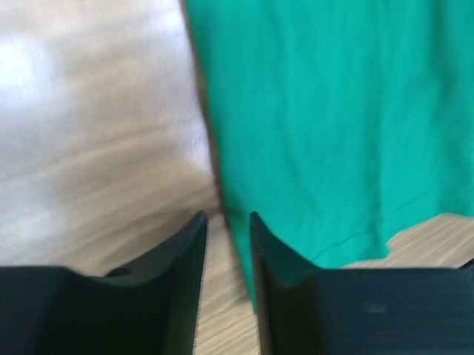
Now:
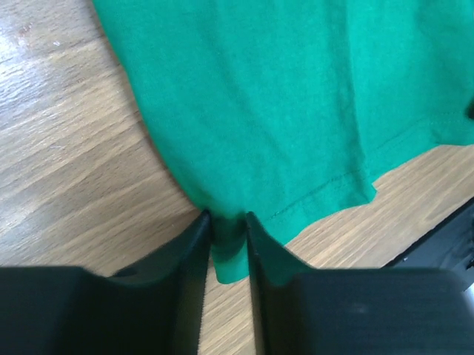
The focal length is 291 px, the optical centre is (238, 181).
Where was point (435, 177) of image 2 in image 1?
[440, 238]
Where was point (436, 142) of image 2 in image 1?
[442, 210]
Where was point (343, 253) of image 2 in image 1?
hidden
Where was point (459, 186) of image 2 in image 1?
[461, 247]
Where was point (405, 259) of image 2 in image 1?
hidden
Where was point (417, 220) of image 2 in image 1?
hidden
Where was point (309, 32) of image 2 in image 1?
[352, 125]
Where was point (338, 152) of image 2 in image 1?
[362, 214]
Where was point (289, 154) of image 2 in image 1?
[325, 213]
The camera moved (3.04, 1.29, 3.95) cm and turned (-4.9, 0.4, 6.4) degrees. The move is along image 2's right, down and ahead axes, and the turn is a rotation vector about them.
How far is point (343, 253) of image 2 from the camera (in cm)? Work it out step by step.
In image 1: hidden, so can't triangulate
Depth by eye: about 21.7 cm
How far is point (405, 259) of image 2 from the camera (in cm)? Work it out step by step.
In image 1: hidden, so can't triangulate
Depth by eye: about 26.2 cm
